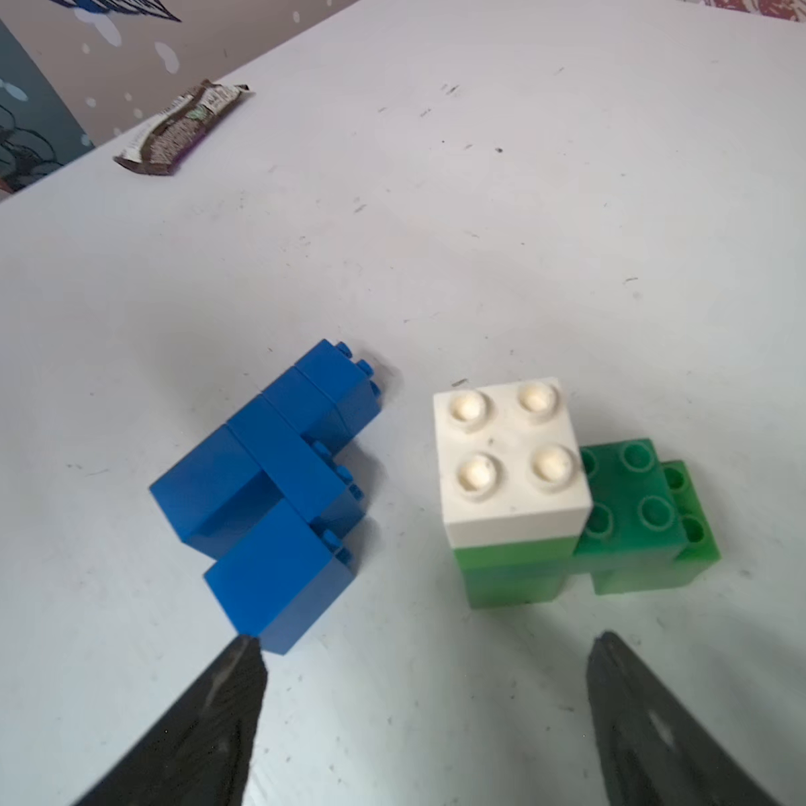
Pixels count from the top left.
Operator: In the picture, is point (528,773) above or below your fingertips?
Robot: below
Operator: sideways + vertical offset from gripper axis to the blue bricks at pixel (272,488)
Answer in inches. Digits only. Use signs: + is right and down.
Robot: [-2.6, 1.2]
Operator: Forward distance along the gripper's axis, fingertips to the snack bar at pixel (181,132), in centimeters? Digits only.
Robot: 37.6
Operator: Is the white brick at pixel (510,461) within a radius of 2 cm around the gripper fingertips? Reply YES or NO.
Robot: NO
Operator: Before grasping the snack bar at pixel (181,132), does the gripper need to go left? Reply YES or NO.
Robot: YES
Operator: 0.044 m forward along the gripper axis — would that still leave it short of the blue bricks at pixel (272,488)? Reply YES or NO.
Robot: YES
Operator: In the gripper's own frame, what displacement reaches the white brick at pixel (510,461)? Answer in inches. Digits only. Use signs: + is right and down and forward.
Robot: [0.7, -1.2, 0.9]
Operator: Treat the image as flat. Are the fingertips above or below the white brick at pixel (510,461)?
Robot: below
